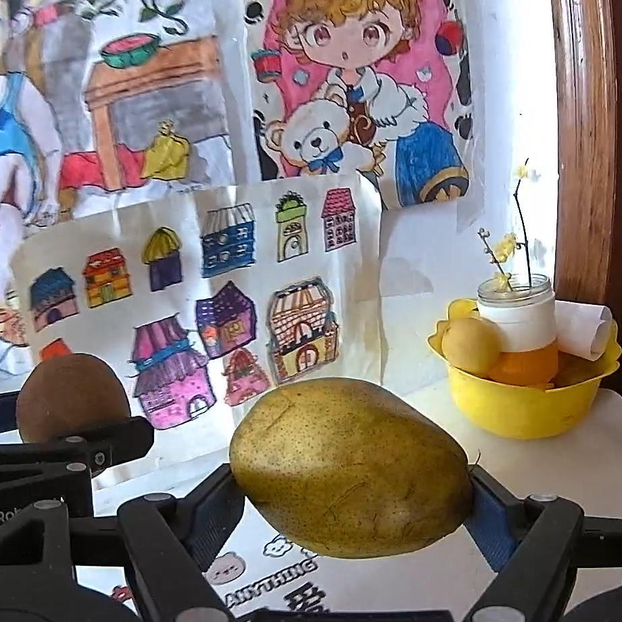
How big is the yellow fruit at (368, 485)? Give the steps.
Actual span ~ 5.9 cm
Edges: (256, 404), (439, 537)
Span in the image = sqrt((439 - 256)**2 + (537 - 404)**2) = 226 px
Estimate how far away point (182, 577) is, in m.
0.066
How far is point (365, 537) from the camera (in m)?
0.115
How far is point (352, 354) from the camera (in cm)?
56.6
